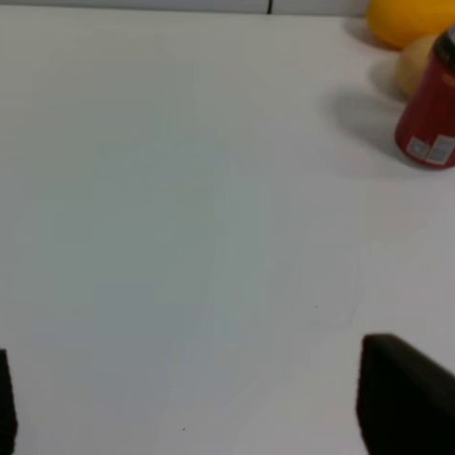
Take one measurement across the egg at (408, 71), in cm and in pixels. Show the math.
Physical size ≈ 5.4 cm
Edge pixels: (401, 92), (420, 37)
Apparent size = √((420 − 401)² + (92 − 37)²) = 58 px
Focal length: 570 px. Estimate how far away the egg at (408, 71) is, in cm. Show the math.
Distance from the camera = focal length × physical size / apparent size = 570 × 5.4 / 58 = 53.1 cm
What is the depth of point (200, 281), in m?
0.412
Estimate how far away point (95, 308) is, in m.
0.396
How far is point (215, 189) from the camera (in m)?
0.472
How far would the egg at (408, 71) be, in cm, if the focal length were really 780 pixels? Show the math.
Distance from the camera = focal length × physical size / apparent size = 780 × 5.4 / 58 = 72.6 cm
